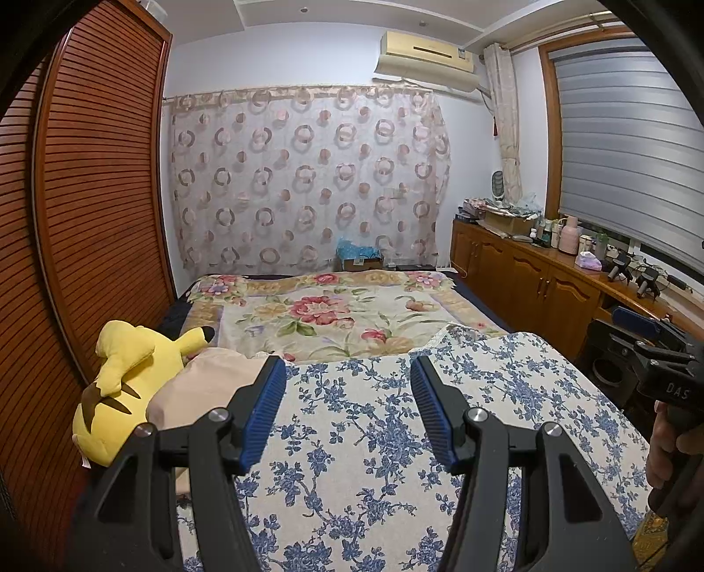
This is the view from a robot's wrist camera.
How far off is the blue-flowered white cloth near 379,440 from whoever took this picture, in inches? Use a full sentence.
The range from the camera to the blue-flowered white cloth near 379,440 is 11 inches.
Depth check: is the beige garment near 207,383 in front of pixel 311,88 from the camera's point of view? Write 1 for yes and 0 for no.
1
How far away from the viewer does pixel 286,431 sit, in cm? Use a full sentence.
From where the picture was taken, pixel 286,431 is about 30 centimeters away.
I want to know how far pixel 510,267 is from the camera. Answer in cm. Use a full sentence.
In this image, the depth of pixel 510,267 is roughly 156 centimeters.
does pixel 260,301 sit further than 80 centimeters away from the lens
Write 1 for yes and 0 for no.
1
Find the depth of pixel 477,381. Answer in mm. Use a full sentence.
The camera sees pixel 477,381 at a depth of 376 millimeters.
